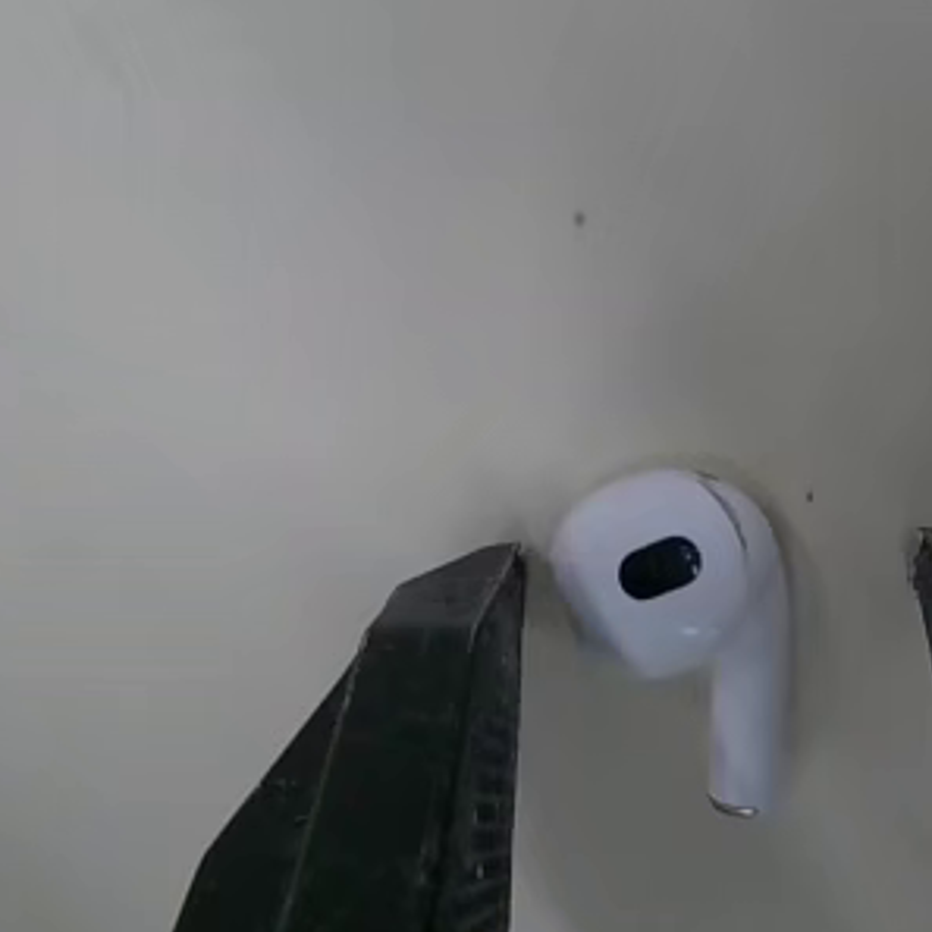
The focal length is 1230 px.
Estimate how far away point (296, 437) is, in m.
0.099
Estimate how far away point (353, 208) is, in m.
0.094
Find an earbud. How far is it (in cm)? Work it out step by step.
Location: (666, 560)
Opposite edges: (645, 677), (783, 573)
Span in pixels = sqrt((783 - 645)^2 + (677 - 573)^2) = 173 px
Physical span: about 1.4 cm
Depth = focal length * physical span / span in pixels = 1230 * 1.4 / 173 = 10.0 cm
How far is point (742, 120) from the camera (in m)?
0.093
